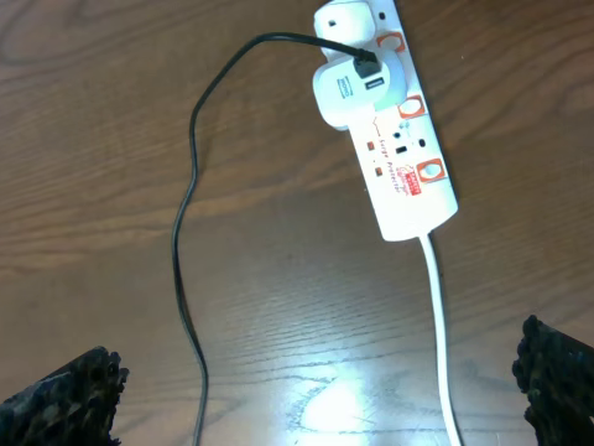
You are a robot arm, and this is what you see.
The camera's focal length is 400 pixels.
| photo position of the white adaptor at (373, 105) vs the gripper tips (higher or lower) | higher |
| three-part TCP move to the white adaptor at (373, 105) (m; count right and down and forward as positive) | [+0.05, -0.03, +0.24] |
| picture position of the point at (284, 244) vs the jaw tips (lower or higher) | higher |
